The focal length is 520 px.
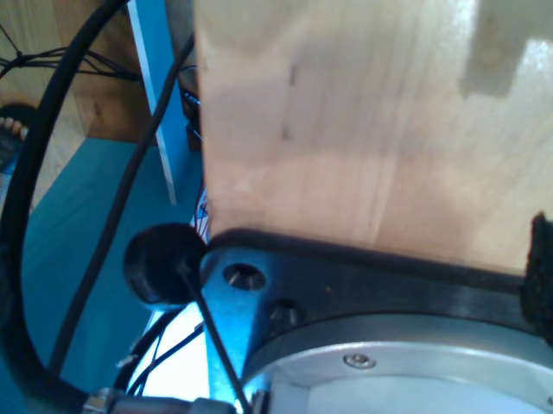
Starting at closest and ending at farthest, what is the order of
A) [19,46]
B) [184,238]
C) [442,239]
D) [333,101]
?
1. [333,101]
2. [442,239]
3. [184,238]
4. [19,46]

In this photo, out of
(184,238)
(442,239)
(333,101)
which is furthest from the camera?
(184,238)

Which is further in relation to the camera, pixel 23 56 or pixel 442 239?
pixel 23 56

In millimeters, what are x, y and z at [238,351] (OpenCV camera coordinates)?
(-11, 44, 163)

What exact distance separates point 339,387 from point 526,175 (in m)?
0.073

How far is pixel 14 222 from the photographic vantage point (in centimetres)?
21.5

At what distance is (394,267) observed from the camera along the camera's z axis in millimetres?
128

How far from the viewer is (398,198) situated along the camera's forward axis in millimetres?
118

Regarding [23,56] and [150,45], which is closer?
[150,45]

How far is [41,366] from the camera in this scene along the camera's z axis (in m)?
0.169

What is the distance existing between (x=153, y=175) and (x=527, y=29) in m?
1.160

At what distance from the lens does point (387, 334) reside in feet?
0.430

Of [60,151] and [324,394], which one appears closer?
[324,394]

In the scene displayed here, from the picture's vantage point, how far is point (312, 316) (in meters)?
0.144

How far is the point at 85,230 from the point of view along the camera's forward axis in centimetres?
115.8

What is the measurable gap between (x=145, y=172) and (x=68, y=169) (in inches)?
7.99

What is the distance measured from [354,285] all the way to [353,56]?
0.060m

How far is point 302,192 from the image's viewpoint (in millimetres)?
122

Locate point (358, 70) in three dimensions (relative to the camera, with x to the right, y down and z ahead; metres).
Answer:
(0.016, -0.026, 0.098)

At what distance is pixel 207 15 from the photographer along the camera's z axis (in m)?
0.096

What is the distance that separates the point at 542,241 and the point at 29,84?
1258 millimetres

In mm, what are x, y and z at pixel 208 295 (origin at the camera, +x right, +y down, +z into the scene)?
(-19, 24, 148)
